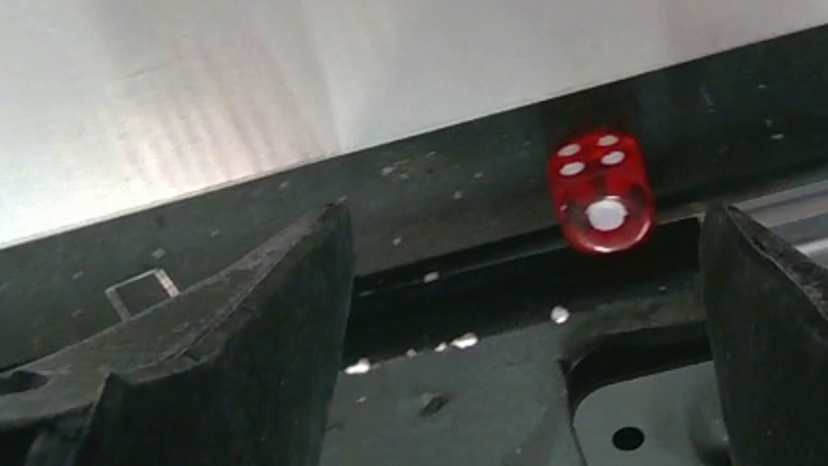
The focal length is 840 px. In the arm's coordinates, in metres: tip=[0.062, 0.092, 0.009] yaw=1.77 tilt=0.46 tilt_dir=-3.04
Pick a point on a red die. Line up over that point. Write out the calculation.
Red die: at (594, 169)
Spot straight below the gripper: (524, 179)
Error right in the image ≈ 0.013 m
Error up in the image ≈ 0.004 m
Image right, in the arm's axes = (cos(yaw), sin(yaw)) = (cos(1.77), sin(1.77)) = (-0.198, 0.980)
Image up, in the arm's axes = (-sin(yaw), cos(yaw)) = (-0.980, -0.198)
Move = error right × image right + error up × image up = 0.013 × (-0.198, 0.980) + 0.004 × (-0.980, -0.198) = (-0.006, 0.012) m
New position = tip + move = (0.062, 0.092) + (-0.006, 0.012) = (0.056, 0.104) m
Distance to move = √((-0.006)² + 0.012²) = 0.013 m
Lined up to begin with (within 0.02 m)? 0.013 < 0.02, so yes
